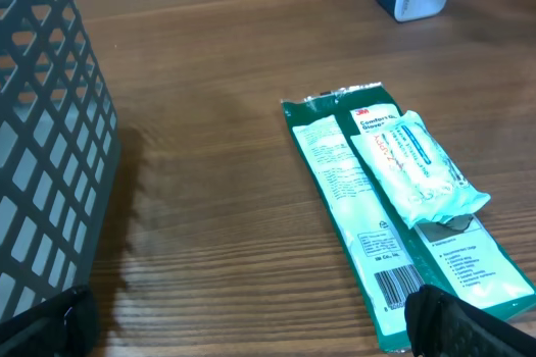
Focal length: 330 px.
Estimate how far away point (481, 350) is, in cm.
6.9
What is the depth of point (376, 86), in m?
0.42
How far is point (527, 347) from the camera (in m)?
0.06
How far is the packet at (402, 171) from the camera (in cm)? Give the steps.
Real size ~ 6.6 cm
Endpoints: (384, 188), (436, 142)
Size in the image = sqrt((436 - 384)**2 + (188 - 142)**2) = 69 px
Distance = focal length * real size / size in the image = 330 * 6.6 / 69 = 31.6 cm
